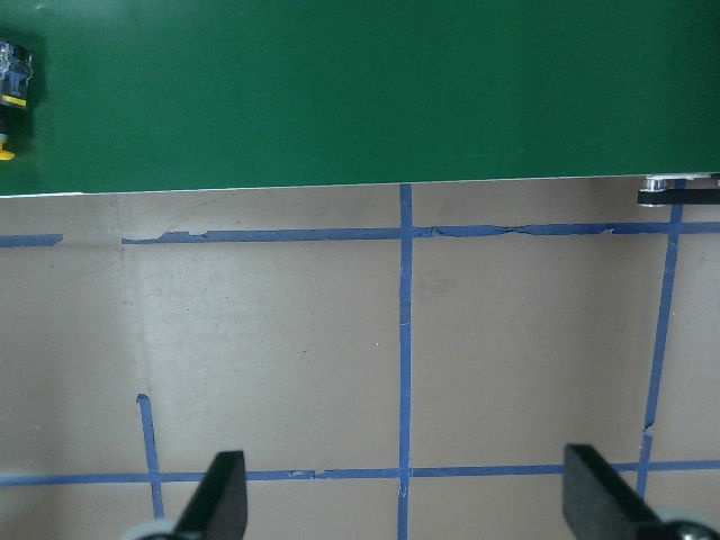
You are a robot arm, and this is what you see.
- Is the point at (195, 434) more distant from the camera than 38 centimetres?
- Yep
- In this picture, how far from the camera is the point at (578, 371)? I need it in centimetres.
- 49.1 centimetres, roughly.
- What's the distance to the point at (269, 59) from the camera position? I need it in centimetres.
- About 35.6 centimetres.
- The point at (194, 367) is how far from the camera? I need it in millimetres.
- It's about 485 millimetres away.
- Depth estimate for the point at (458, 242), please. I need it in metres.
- Maybe 0.459 metres.
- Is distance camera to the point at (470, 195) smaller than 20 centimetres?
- Nope
